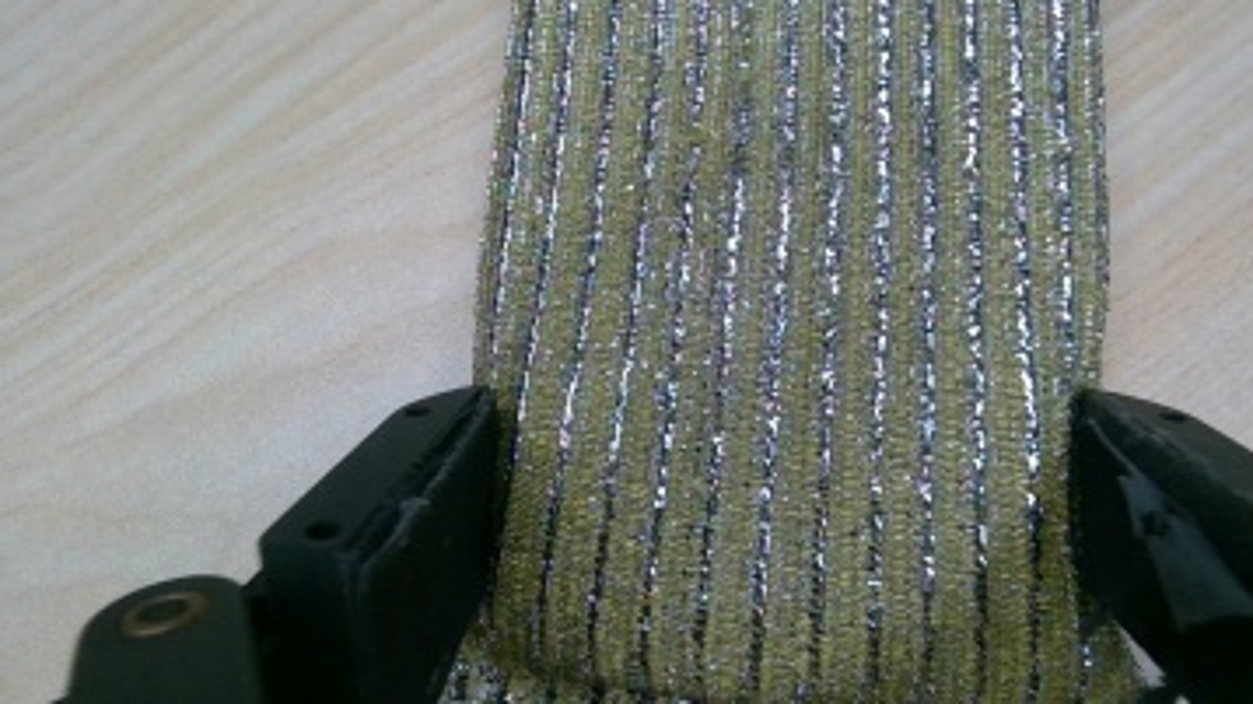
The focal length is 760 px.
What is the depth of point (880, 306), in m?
0.09
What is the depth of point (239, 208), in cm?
12.7
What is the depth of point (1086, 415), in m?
0.09
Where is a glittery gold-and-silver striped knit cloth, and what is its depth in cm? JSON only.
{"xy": [792, 253], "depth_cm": 9.5}
